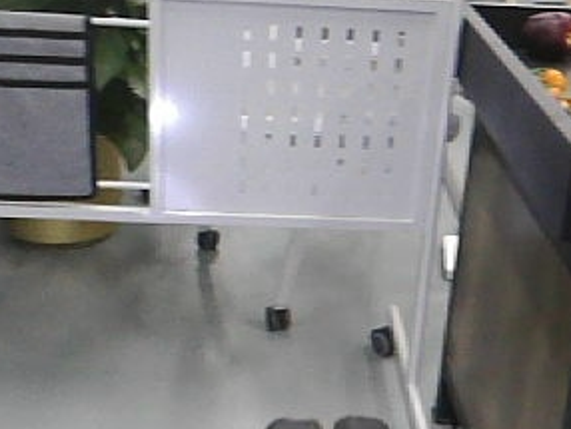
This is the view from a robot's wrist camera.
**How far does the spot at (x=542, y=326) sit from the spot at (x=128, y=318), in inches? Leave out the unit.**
45.4

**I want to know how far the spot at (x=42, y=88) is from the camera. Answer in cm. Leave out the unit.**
151.8

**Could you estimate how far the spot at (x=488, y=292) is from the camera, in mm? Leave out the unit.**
1447

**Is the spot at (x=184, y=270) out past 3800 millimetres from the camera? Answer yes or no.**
no

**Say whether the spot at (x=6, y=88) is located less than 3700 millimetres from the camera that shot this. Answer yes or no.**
yes

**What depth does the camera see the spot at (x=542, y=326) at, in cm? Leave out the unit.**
117.6

